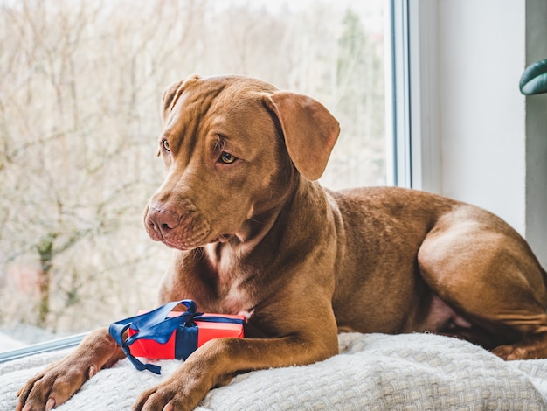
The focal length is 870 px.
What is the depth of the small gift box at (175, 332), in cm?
96.3
